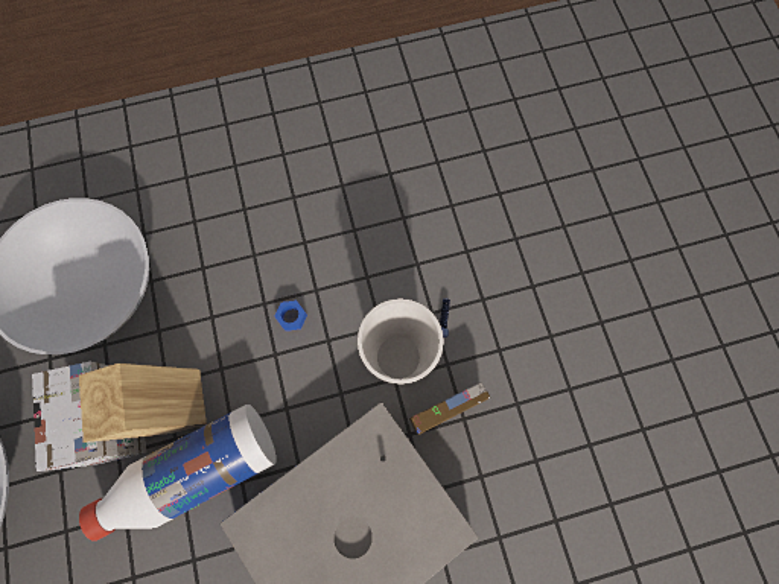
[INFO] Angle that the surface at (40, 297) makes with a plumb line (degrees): 53
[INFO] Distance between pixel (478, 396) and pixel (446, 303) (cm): 9.9
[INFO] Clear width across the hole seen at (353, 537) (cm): 3.1
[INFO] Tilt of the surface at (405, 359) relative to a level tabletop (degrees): 0
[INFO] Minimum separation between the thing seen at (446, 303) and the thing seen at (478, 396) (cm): 5.2
